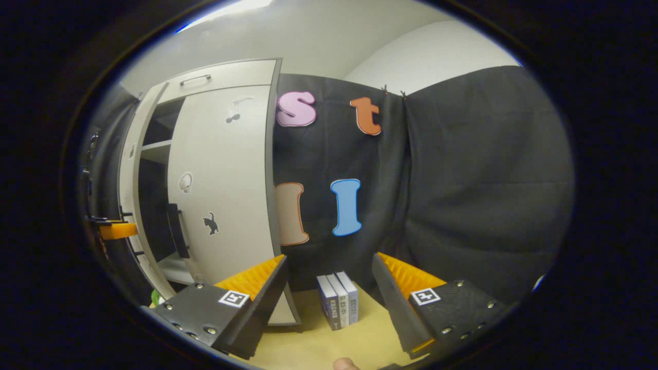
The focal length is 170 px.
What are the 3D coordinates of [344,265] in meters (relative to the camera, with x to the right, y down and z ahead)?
(0.075, 0.455, 0.763)

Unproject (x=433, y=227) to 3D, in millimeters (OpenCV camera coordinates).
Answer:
(539, 234, 711)

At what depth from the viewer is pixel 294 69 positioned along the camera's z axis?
178.1cm

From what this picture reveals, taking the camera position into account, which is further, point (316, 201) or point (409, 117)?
point (409, 117)

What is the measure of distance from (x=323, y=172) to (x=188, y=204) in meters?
0.547

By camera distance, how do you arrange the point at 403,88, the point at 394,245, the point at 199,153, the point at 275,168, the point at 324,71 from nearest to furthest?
1. the point at 199,153
2. the point at 275,168
3. the point at 394,245
4. the point at 403,88
5. the point at 324,71

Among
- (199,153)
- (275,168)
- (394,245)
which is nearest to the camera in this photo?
(199,153)

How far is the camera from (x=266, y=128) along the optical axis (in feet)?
1.070

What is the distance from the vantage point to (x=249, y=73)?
0.319 metres

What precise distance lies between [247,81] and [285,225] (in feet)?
1.964

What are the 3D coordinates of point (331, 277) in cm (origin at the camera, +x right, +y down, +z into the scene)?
(0.6, 29.8, 41.8)

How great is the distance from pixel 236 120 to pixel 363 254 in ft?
2.745

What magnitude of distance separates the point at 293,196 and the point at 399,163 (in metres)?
0.581

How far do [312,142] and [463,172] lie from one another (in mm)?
730

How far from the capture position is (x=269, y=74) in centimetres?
33.7

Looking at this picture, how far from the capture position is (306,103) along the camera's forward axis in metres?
0.690

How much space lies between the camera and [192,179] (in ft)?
0.865

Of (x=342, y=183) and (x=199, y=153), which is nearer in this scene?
(x=199, y=153)

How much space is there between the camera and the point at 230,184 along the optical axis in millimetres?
295

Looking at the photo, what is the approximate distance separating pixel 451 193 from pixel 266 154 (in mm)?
797

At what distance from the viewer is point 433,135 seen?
741 millimetres

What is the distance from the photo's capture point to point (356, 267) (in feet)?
2.556
